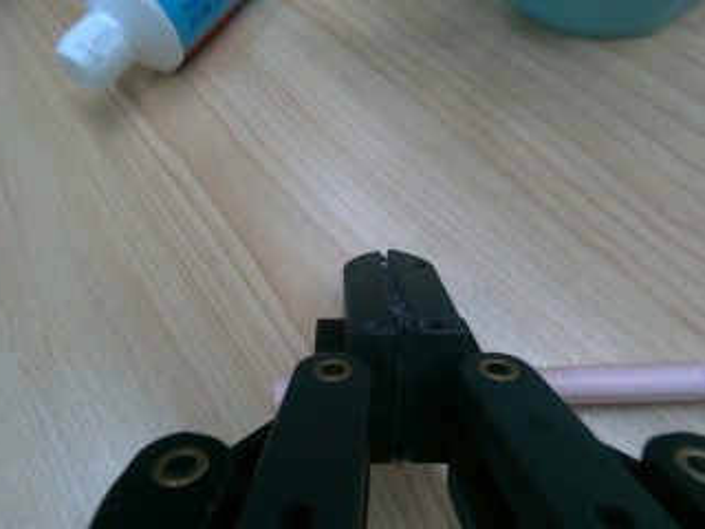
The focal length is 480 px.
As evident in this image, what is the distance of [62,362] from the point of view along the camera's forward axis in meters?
0.12

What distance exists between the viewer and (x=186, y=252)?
0.440 feet

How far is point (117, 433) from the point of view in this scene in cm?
11.5

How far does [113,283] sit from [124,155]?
0.150 ft

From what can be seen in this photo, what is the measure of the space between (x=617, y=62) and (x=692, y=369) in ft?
0.30

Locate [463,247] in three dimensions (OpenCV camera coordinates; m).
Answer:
(0.028, -0.004, 0.123)

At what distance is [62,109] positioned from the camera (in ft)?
0.55

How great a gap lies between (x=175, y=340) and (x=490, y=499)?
0.289 feet

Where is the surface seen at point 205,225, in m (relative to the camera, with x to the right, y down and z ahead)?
(-0.042, -0.011, 0.137)

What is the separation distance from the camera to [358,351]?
0.246 feet

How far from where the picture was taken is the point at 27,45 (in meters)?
0.19

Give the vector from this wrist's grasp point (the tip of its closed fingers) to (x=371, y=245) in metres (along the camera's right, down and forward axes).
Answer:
(-0.002, -0.011, 0.015)

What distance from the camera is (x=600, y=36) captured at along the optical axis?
14.4cm

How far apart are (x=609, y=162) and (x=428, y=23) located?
7.5 cm

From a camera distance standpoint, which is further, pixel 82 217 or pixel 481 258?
pixel 82 217

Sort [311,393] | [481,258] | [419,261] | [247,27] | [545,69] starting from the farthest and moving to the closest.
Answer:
[247,27] > [545,69] > [481,258] > [419,261] > [311,393]

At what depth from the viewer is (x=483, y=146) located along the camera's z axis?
136mm

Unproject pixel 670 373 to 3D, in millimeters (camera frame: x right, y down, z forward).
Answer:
(66, 23, 100)

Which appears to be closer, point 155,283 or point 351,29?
point 155,283

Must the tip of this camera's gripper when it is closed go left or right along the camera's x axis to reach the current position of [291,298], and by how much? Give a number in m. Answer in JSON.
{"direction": "left", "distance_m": 0.022}

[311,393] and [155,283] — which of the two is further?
[155,283]

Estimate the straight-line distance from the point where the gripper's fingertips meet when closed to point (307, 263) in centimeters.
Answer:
2.5

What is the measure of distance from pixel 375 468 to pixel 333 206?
0.224 ft

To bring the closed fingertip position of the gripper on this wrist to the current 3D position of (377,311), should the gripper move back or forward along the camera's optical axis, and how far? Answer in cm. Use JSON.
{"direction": "back", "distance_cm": 3.2}

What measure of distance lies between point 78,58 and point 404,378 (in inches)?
5.23

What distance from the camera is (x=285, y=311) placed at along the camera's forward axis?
0.12 metres

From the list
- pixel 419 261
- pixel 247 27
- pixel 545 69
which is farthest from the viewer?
pixel 247 27
